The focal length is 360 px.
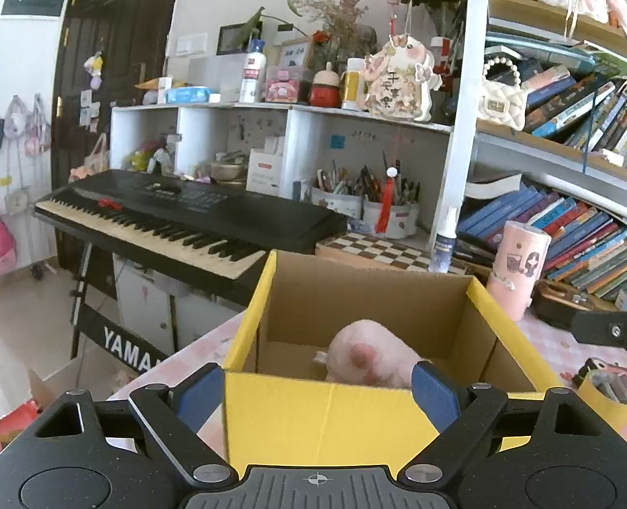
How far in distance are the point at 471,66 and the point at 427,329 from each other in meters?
0.501

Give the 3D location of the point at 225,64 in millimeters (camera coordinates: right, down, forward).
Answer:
(-298, -647, 1081)

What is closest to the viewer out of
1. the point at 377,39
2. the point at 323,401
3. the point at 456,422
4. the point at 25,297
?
the point at 456,422

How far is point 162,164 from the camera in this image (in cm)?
111.0

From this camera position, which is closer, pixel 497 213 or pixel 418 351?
pixel 418 351

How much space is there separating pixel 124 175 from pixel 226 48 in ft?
1.831

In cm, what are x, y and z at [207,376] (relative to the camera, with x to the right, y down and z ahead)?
(-3.7, 4.2, 11.8)

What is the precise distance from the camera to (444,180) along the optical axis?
661 mm

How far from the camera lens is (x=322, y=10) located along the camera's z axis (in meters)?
0.763

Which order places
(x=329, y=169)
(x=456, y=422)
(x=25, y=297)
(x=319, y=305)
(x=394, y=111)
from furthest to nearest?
(x=25, y=297)
(x=329, y=169)
(x=394, y=111)
(x=319, y=305)
(x=456, y=422)

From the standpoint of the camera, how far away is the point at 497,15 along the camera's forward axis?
0.593 meters

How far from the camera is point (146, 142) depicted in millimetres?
1249

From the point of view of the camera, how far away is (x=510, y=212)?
0.681 metres

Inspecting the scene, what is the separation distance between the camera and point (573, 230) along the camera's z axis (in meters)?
0.623

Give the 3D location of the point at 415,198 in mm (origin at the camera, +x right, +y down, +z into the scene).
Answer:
(255, -143, 880)

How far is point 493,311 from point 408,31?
0.747 metres

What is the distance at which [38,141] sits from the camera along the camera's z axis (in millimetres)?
1697

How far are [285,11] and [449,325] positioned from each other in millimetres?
1079

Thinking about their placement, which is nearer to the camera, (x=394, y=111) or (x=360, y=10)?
(x=394, y=111)

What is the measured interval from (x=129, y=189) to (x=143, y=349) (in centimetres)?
45.7

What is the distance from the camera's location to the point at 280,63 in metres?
0.996

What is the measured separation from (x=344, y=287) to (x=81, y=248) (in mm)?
2059

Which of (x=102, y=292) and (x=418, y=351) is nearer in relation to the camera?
(x=418, y=351)
